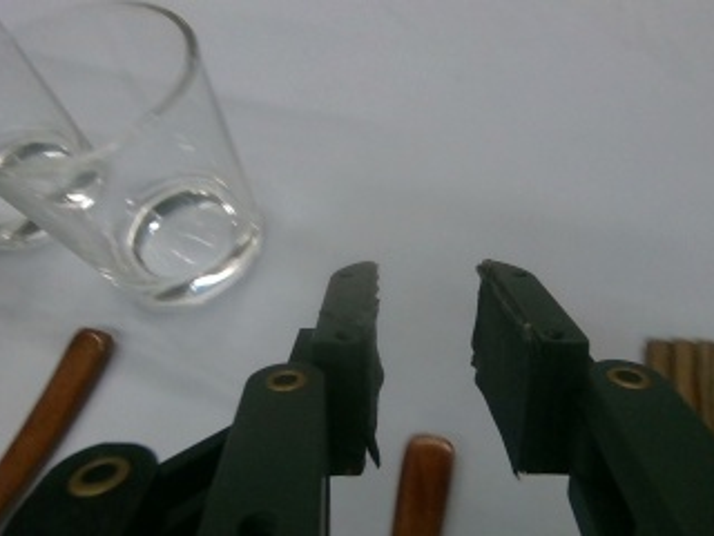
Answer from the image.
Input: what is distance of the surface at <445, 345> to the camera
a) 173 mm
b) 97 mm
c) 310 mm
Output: a
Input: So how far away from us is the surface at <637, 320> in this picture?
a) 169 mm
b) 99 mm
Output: a
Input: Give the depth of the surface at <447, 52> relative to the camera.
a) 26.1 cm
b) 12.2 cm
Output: a
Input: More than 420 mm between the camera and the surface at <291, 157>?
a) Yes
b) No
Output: b
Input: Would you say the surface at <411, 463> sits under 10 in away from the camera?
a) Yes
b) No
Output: a
